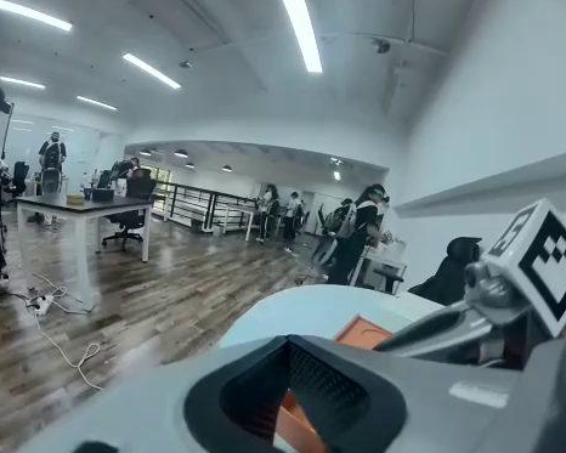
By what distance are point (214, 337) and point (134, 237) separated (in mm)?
2260

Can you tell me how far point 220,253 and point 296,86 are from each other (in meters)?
3.327

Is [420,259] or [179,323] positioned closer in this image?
[179,323]

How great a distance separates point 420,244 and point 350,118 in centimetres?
256.0

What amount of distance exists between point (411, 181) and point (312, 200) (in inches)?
117.28

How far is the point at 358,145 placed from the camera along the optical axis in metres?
3.045

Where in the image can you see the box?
[293, 423]

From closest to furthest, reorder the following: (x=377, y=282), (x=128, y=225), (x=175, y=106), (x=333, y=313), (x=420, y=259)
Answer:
(x=333, y=313) < (x=420, y=259) < (x=128, y=225) < (x=377, y=282) < (x=175, y=106)

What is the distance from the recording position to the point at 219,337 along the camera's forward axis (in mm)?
1135

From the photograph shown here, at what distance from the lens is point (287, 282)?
94.94 inches

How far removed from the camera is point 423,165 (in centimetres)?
182.5

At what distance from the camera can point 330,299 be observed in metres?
0.592

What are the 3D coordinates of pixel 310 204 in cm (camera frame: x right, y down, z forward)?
(75.0, -60.8, 503.7)

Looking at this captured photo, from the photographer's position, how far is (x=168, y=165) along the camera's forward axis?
16.400 ft

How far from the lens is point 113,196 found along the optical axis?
1.338m

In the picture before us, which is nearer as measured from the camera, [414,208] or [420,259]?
[420,259]

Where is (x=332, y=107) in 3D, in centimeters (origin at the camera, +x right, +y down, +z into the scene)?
(91.5, -225.6, 315.2)

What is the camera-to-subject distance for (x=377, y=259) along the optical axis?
2052 millimetres
